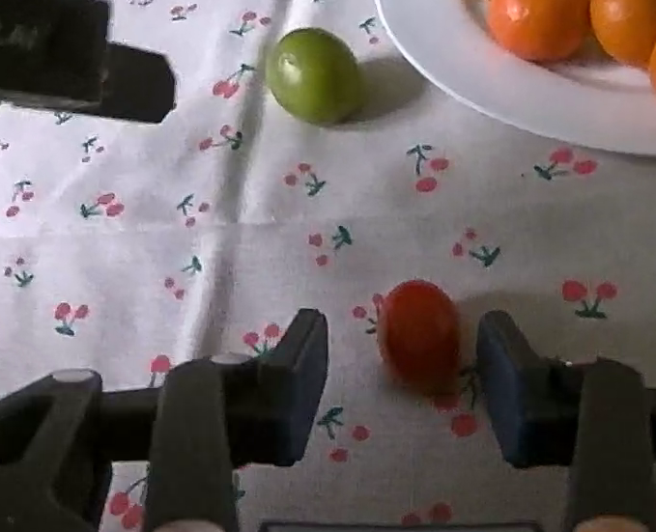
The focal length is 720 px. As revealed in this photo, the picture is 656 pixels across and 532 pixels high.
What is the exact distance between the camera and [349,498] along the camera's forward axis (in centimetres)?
16.0

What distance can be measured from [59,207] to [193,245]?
0.208 feet

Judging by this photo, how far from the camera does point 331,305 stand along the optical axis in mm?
192

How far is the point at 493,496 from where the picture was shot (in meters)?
0.15

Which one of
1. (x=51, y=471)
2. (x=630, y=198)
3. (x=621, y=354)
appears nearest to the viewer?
(x=51, y=471)

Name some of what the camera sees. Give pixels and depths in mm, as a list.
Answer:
- cloth [603,243]: 177 mm

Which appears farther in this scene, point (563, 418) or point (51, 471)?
point (563, 418)

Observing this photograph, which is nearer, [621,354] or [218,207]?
[621,354]

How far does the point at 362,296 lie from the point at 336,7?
0.13 meters

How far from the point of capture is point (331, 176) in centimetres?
22.0

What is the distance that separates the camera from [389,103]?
0.762 ft

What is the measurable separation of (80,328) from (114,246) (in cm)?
3.1

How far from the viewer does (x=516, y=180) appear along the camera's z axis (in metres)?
0.20

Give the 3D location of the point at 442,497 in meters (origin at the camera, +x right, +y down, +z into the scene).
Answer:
(0.024, 0.052, 0.154)

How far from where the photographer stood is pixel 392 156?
0.22 meters

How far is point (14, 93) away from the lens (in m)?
0.11

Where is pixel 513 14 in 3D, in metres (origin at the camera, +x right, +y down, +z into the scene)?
(0.056, -0.076, 0.204)

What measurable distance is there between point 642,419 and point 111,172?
0.698 feet
